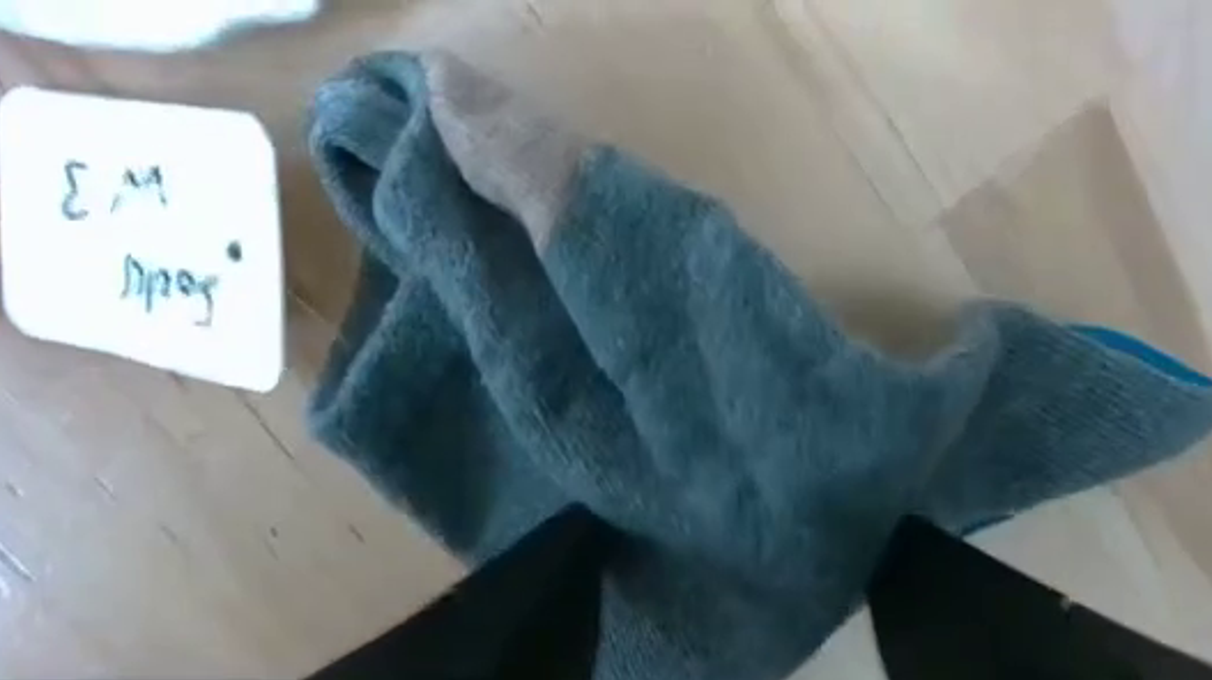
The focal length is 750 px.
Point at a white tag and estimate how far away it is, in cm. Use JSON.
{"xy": [141, 235], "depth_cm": 10.6}
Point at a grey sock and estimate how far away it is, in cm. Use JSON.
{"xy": [688, 437], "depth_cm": 9.4}
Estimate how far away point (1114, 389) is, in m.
0.103
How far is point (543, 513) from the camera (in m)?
0.108
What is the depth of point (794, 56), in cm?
11.7
